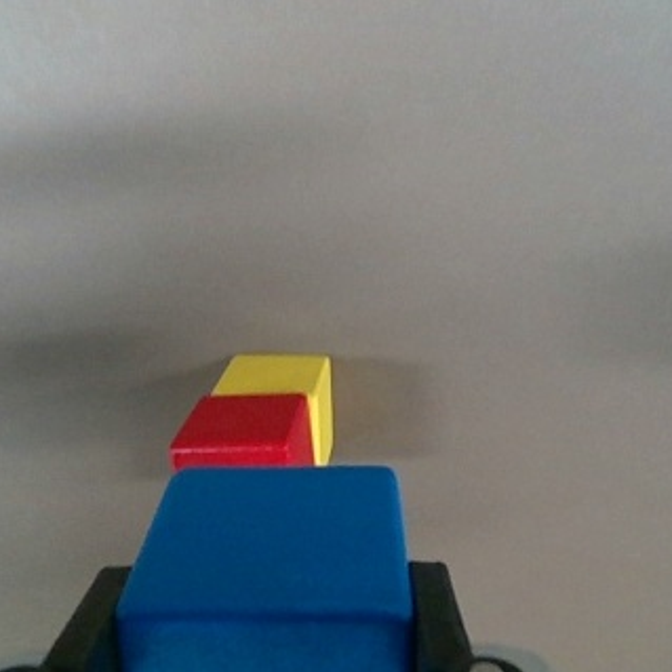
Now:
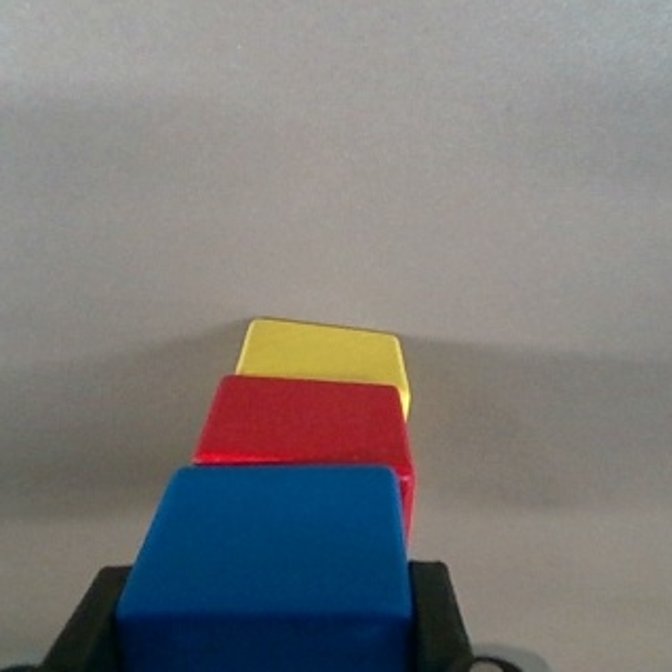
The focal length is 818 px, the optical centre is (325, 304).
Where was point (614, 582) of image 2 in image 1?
[516, 512]
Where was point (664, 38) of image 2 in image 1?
[465, 144]
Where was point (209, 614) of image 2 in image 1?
moved
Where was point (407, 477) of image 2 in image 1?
[284, 447]
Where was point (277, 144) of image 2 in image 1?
[229, 244]
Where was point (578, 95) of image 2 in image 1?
[415, 188]
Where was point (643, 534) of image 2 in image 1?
[529, 476]
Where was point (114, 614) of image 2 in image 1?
on the gripper
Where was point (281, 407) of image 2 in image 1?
[228, 413]
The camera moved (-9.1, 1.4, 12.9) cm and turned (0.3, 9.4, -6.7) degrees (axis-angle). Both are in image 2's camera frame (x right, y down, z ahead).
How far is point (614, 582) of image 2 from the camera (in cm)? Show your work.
Match in image 1: (516, 512)
Lens distortion: small
Without the rotation = (516, 512) rotated by (-0.3, -9.4, 6.7) degrees = (354, 525)
Disparity in x = 354 - 614 = -260 px
Pixels from centre = 354 - 325 = 29 px
Depth = (focal length × move right - pixels from centre × move ahead) / disparity = (818 × (-9.1) - 29 × 12.9) / (-260) = (-7443.8 - 374.1) / (-260) = -7817.9 / (-260) = 30.1 cm
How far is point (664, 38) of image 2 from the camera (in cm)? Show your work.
Match in image 1: (465, 144)
Lens distortion: small
Without the rotation = (465, 144) rotated by (-0.3, -9.4, 6.7) degrees = (347, 160)
Disparity in x = 347 - 664 = -317 px
Pixels from centre = 347 - 325 = 22 px
Depth = (focal length × move right - pixels from centre × move ahead) / disparity = (818 × (-9.1) - 22 × 12.9) / (-317) = (-7443.8 - 283.8) / (-317) = -7727.6 / (-317) = 24.4 cm
